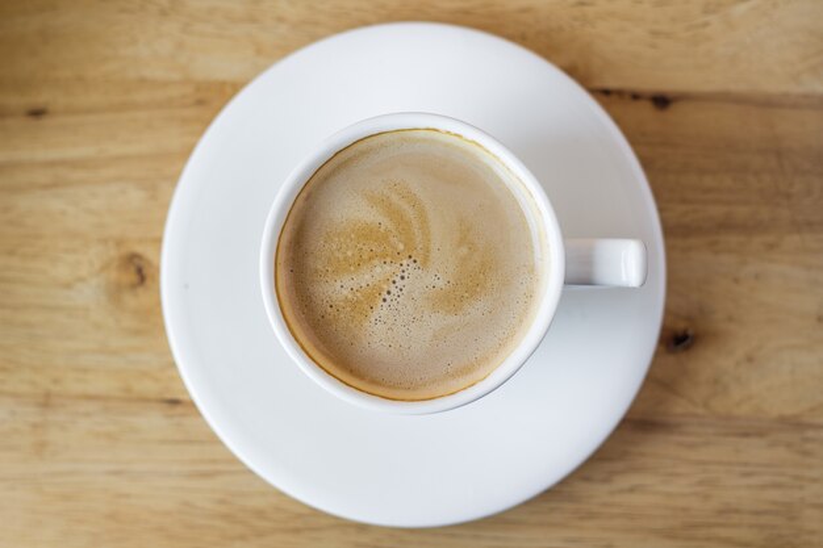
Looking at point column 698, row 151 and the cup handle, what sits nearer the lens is the cup handle.
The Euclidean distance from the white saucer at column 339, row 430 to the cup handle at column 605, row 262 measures 10 centimeters.
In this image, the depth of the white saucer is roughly 34 centimeters.
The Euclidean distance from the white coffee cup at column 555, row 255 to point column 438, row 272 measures 4 centimeters.
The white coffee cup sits 30 centimeters from the camera.
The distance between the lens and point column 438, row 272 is 33 centimeters.
